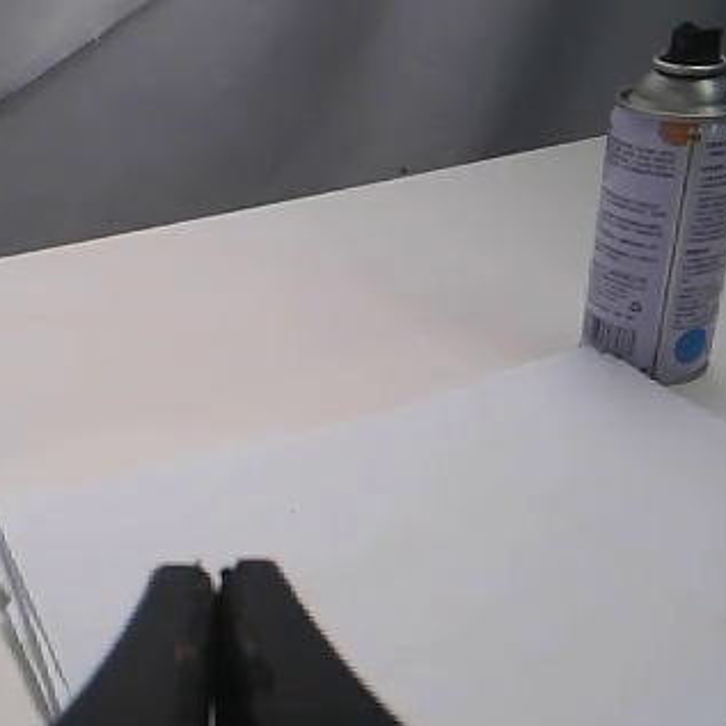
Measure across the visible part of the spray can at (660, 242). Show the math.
Physical size ≈ 15.3 cm
Edge pixels: (638, 367), (699, 29)
Size in the image = sqrt((699 - 638)^2 + (367 - 29)^2) = 343 px
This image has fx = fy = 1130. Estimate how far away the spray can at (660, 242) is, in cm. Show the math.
Distance from the camera = focal length * physical size / size in the image = 1130 * 15.3 / 343 = 50.4 cm
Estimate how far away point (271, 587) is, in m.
0.108
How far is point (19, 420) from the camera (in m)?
0.542
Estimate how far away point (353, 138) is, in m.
1.121
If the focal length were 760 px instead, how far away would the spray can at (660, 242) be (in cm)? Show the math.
Distance from the camera = focal length * physical size / size in the image = 760 * 15.3 / 343 = 33.9 cm
